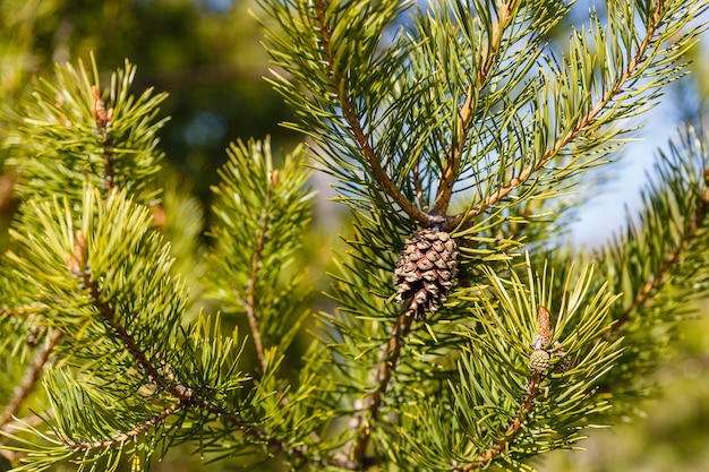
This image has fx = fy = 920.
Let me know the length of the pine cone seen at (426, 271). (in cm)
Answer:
~4.4 cm
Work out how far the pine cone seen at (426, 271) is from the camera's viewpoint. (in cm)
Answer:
~45.0 cm
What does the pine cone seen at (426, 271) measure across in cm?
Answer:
~2.9 cm
